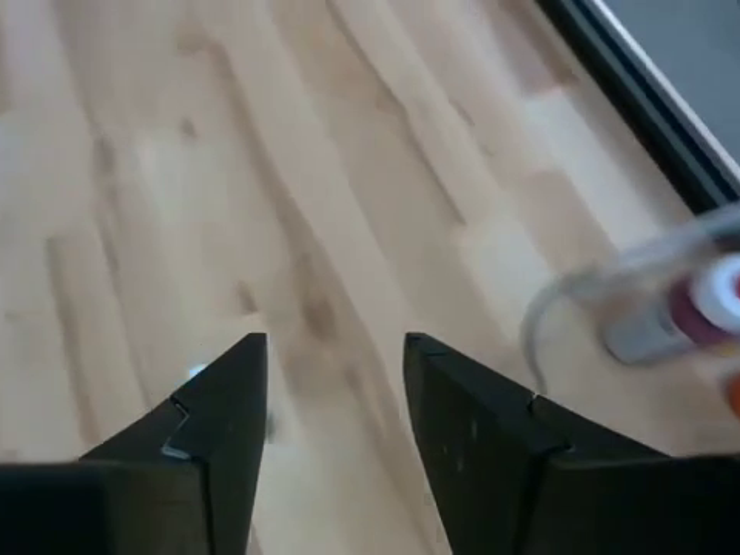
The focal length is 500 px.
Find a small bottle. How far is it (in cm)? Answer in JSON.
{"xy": [726, 302], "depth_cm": 19.4}
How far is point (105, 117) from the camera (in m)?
0.39
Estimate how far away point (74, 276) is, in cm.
35.1
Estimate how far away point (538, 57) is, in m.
0.36
